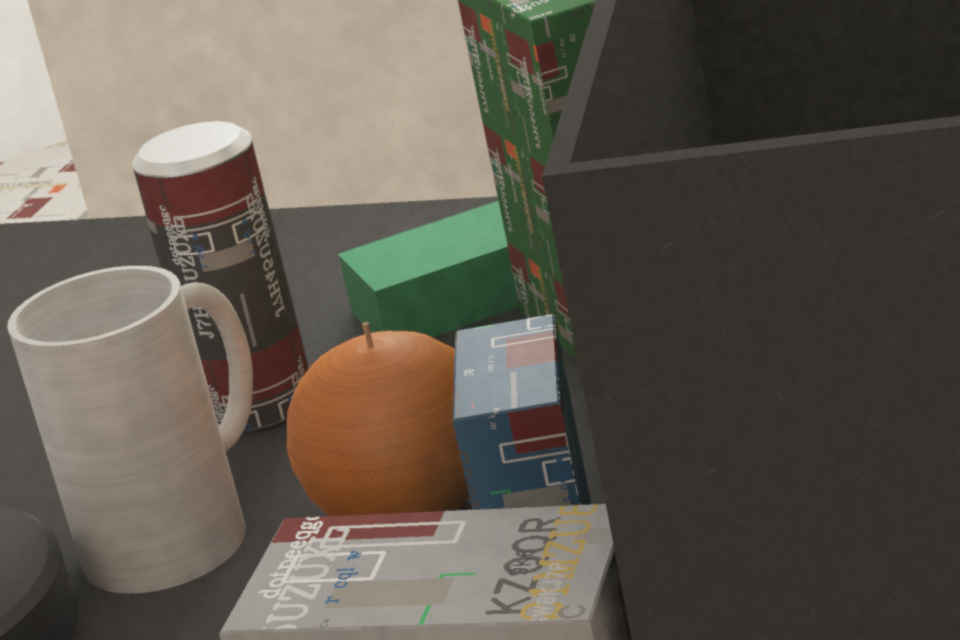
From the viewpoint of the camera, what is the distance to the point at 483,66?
1.030 m

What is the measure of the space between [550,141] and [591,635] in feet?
1.032

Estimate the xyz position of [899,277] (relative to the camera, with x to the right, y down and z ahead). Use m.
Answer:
(0.119, -0.012, 0.658)

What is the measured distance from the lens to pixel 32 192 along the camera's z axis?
141.70 inches

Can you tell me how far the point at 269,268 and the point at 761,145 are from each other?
406 mm

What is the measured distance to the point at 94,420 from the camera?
2.949 ft

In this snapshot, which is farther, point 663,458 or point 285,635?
point 285,635

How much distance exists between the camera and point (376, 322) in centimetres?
109.6

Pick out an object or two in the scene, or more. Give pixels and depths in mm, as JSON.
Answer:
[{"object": "mug", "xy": [136, 422], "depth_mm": 902}, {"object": "can", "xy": [226, 255], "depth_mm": 1000}]

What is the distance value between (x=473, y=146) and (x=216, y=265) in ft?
1.673

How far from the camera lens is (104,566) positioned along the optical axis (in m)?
0.933

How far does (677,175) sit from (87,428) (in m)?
0.334

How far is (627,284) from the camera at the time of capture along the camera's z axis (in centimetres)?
67.1

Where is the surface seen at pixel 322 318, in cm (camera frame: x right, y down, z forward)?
(-7.8, -0.1, 114.0)

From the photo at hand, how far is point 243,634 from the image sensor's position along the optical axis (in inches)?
29.43

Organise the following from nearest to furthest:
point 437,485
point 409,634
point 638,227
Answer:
point 638,227, point 409,634, point 437,485

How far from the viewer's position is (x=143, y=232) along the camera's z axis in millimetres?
1291

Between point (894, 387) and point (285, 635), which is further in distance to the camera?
point (285, 635)
